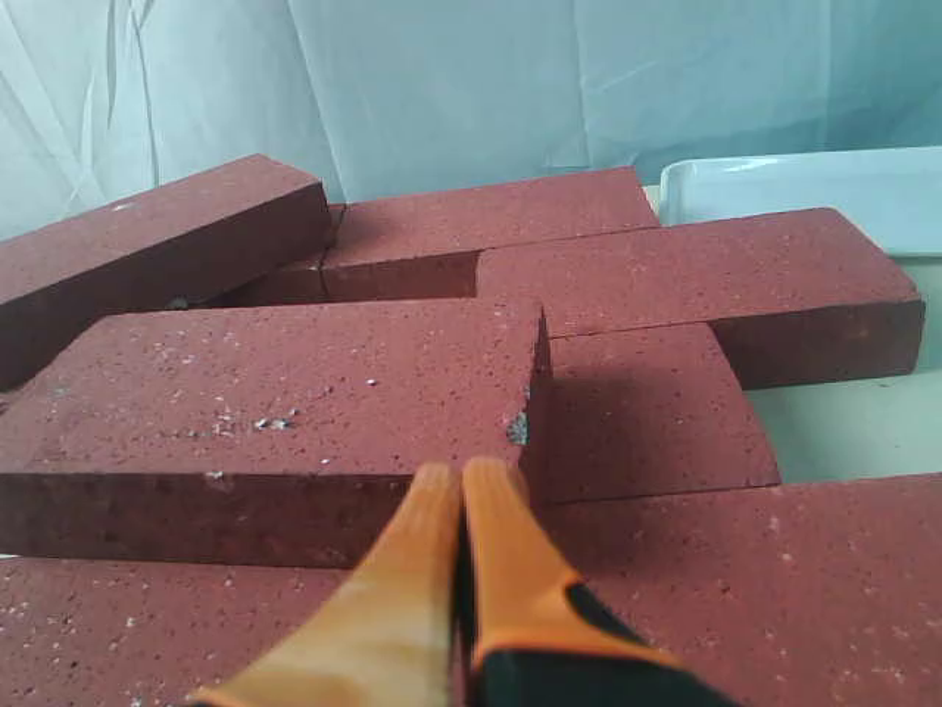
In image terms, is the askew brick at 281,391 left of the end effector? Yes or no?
yes
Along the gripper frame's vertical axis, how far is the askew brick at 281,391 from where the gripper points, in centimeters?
down: 6.0 centimeters
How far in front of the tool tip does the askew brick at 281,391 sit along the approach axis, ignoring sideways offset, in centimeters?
17.2 centimeters
